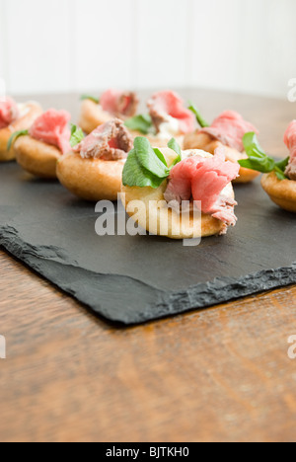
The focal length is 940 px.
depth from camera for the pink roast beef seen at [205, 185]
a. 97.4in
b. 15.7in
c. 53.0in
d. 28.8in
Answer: b
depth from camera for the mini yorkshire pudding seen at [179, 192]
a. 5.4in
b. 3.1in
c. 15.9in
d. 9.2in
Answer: c
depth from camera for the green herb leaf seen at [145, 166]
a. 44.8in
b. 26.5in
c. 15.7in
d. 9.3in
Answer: c
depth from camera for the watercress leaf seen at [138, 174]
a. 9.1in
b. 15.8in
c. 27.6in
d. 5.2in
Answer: b
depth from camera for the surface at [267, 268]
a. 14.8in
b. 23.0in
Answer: a
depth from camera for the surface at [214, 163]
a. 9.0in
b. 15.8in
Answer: b
